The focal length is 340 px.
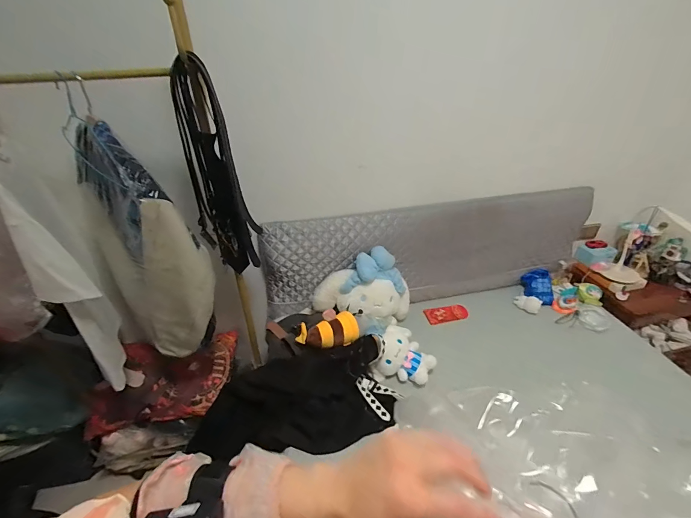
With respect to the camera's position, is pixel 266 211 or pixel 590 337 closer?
pixel 266 211

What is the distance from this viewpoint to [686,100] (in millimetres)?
1867

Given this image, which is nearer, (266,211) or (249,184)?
(249,184)

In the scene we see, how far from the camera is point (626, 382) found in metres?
1.40

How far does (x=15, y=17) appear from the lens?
0.53 meters

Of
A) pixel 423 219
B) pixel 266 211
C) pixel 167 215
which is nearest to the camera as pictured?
pixel 167 215

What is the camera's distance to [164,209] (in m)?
0.83

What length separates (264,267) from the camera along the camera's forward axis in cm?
135.1

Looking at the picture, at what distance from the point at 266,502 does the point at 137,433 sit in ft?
4.29

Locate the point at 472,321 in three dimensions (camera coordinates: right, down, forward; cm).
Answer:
(58.0, 28.6, 155.0)

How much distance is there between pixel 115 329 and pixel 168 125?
2.318 feet

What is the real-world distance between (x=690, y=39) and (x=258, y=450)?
2.67 m

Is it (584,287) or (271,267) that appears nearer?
(271,267)

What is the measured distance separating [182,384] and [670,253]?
7.827 ft

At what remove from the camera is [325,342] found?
118.0cm

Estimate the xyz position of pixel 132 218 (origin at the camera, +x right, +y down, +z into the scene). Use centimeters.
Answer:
(-51.3, -9.7, 81.9)

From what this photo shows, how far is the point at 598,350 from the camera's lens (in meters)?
1.48

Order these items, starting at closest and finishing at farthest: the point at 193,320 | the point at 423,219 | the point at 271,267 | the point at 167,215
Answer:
the point at 167,215 → the point at 193,320 → the point at 271,267 → the point at 423,219

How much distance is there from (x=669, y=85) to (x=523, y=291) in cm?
145.2

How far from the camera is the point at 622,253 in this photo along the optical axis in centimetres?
171.3

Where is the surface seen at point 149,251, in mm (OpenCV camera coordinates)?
(-501, -20, 866)

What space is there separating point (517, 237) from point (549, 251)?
0.645 ft

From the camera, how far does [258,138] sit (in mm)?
988
